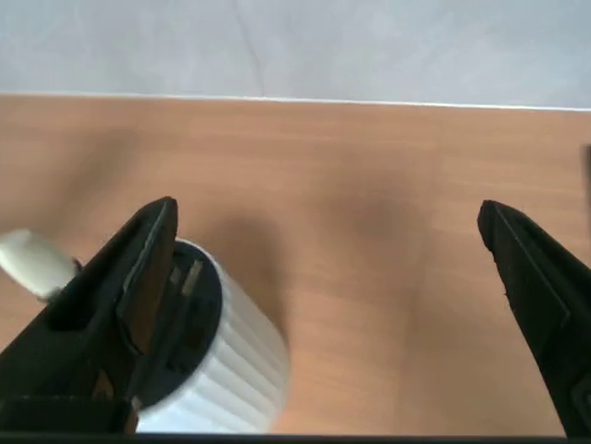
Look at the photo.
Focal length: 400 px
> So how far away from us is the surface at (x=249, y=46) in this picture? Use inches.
About 26.9 in.
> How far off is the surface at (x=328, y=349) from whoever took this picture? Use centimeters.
About 48.2 cm.
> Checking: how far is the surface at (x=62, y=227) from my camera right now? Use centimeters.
About 70.6 cm.
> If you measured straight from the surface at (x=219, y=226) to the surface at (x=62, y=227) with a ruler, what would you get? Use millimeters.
About 300 mm.
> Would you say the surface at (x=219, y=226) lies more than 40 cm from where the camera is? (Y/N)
Y.
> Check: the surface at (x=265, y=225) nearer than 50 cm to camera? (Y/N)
N.
